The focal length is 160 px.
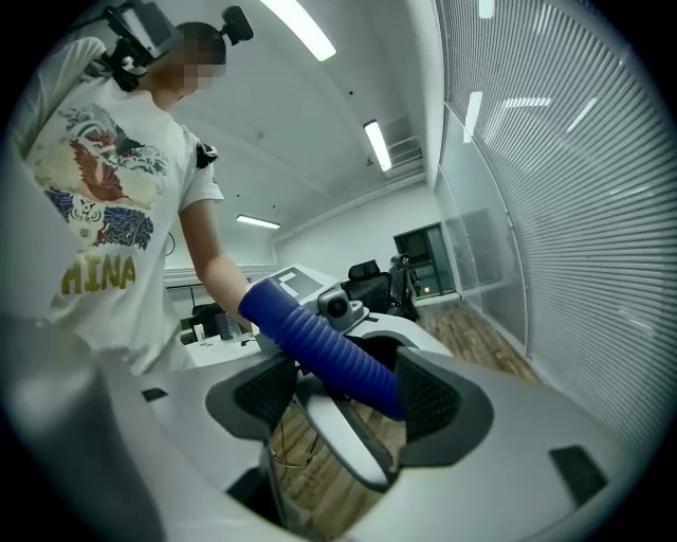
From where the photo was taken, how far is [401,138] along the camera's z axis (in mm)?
2698

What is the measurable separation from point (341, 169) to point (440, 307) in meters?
3.87

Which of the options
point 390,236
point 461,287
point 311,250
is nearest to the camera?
point 461,287

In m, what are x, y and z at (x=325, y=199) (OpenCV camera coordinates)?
(-0.448, -2.045, 4.381)

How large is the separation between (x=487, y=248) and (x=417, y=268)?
8.141ft

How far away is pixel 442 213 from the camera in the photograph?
3.05m

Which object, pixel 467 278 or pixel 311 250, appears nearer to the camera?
pixel 467 278

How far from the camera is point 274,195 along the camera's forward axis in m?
3.65

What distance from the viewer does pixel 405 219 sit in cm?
373.5

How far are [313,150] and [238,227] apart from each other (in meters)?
3.24

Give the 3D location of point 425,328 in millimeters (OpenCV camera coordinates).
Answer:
(1368, 945, 2307)

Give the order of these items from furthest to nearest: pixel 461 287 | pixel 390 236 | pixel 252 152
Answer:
1. pixel 390 236
2. pixel 461 287
3. pixel 252 152

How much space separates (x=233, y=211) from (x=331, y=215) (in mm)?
2684

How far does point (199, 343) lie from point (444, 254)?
4.84 metres

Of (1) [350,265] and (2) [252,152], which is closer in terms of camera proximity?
(2) [252,152]

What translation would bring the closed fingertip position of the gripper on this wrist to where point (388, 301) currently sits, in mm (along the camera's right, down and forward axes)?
(486, 257, 1430)

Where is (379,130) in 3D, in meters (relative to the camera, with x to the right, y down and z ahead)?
(0.537, -1.949, 1.778)

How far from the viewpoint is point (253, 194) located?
3.33 meters

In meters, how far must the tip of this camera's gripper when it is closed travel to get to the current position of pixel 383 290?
1.53

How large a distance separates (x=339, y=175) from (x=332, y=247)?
1.95m

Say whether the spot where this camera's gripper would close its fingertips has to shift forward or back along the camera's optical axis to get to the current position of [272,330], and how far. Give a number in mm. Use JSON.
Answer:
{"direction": "back", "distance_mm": 24}

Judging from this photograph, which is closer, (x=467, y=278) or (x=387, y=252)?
(x=467, y=278)

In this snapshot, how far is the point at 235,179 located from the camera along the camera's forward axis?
2700 millimetres

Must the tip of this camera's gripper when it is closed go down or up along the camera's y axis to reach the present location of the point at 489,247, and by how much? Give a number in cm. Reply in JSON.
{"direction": "up", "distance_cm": 31.0}

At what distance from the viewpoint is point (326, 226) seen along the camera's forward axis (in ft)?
15.06

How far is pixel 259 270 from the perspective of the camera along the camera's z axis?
15.748ft

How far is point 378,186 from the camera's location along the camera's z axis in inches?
144.91
